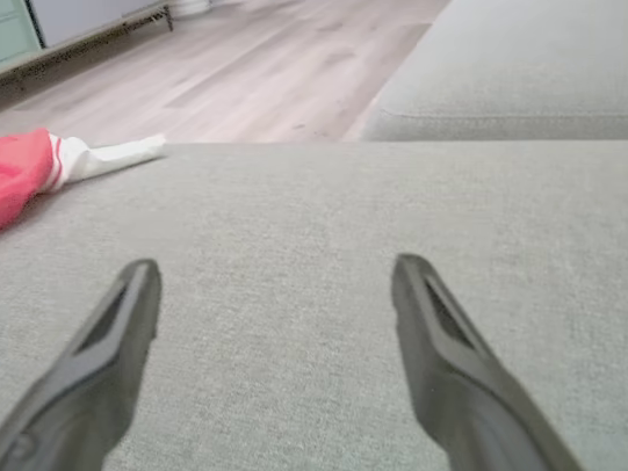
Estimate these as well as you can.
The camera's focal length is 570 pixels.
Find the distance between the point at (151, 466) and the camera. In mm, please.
210mm

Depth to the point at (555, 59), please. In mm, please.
603mm

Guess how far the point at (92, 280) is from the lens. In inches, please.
12.5in

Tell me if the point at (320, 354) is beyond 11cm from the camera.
Yes

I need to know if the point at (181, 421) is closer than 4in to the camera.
No

